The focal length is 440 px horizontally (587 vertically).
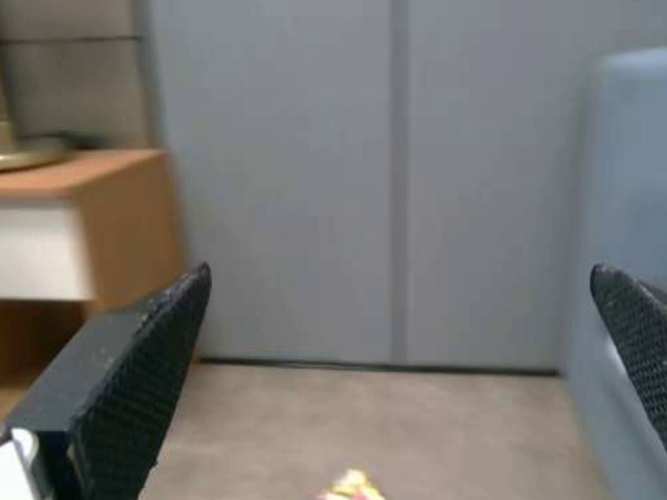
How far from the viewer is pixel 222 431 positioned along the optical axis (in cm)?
104.3

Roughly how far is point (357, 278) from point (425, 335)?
22.5 centimetres

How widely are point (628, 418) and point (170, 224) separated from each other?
3.345 ft

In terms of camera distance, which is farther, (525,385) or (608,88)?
(525,385)

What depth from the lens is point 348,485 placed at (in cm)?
85.1

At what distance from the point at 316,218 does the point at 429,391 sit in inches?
17.85

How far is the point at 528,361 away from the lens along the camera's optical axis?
114.7 centimetres

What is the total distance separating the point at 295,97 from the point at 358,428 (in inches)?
23.74

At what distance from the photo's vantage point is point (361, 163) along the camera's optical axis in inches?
41.40

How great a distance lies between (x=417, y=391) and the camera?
113.4 centimetres

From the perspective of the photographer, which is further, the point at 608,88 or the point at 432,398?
the point at 432,398

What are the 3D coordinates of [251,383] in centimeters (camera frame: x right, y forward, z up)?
(-22.1, 119.4, -27.3)

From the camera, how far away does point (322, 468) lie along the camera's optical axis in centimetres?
92.7

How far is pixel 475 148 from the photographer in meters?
1.00

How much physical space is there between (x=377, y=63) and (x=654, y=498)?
797 millimetres

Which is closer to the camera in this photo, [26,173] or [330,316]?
[26,173]

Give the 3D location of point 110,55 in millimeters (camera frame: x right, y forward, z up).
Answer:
(-525, 1067, 345)

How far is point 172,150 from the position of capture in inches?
43.84

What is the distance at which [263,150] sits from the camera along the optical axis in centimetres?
107.9

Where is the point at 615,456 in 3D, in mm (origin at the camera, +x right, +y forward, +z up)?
(502, 725, -275)

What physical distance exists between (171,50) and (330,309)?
61.6cm
